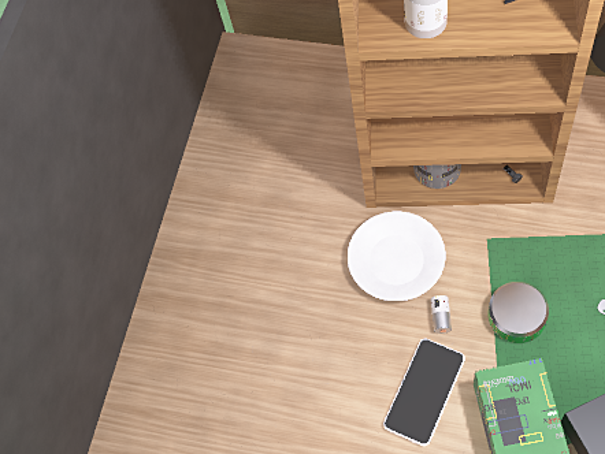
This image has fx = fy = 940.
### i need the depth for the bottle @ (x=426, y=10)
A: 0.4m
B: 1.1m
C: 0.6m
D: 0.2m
B: 1.1m

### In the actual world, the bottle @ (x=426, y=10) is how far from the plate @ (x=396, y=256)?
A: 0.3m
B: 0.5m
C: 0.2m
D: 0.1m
B: 0.5m

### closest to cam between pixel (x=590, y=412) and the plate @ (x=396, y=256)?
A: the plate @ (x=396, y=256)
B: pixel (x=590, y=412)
B: pixel (x=590, y=412)

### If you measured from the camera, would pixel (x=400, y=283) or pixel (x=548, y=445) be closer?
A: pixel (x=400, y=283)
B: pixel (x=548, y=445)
B: pixel (x=548, y=445)

